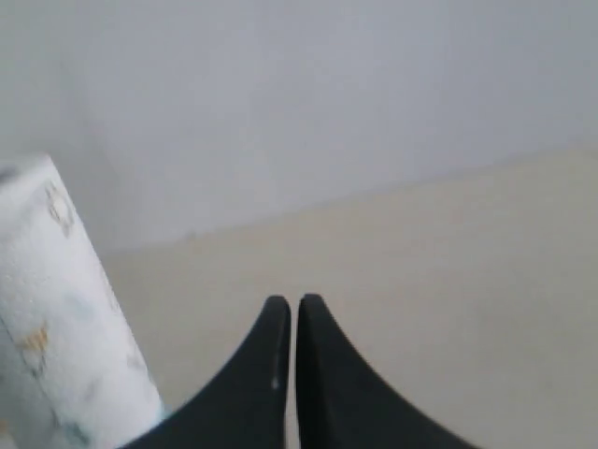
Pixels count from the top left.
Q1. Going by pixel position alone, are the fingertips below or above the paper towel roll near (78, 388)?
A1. above

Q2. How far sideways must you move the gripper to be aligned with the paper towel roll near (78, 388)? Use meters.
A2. 0.12 meters left

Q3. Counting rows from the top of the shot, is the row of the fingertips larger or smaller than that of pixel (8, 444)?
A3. smaller

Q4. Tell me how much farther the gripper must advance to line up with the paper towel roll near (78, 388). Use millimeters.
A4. approximately 104 millimeters

